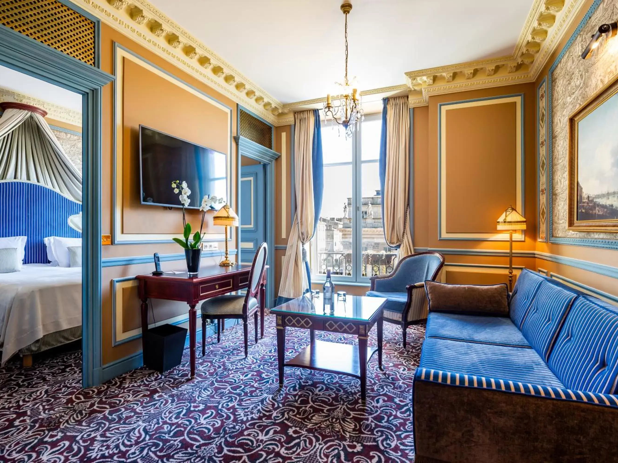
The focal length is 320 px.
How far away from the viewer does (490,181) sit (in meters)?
3.64

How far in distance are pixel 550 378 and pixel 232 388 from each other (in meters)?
2.01

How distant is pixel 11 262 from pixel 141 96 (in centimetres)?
257

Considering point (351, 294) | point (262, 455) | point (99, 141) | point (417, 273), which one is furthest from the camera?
point (351, 294)

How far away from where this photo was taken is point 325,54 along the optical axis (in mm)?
3369

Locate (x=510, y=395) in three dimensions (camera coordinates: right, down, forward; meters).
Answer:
(0.70, 0.57, 1.10)

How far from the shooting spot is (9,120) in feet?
12.5

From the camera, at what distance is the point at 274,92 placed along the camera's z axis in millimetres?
4339

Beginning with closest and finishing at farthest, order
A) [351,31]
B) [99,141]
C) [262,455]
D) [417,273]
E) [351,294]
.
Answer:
[262,455] < [99,141] < [351,31] < [417,273] < [351,294]

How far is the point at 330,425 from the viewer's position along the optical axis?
1937mm

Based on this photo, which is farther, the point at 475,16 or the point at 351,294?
the point at 351,294

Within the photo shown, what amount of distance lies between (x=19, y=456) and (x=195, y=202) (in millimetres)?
2269

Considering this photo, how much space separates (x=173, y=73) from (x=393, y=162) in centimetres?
276

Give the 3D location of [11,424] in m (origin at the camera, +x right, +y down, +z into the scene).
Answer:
(-1.81, 1.18, 1.99)

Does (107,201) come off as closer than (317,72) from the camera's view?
Yes

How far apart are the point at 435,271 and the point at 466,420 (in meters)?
2.46

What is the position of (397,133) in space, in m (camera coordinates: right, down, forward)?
(1.19, -1.31, 4.27)

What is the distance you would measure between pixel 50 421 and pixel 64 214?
375cm

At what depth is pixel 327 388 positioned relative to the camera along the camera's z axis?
7.81ft

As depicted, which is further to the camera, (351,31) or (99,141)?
(351,31)

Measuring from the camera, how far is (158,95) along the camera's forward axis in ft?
9.94

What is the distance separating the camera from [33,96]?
4.13 meters

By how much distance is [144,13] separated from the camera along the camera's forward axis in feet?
8.85
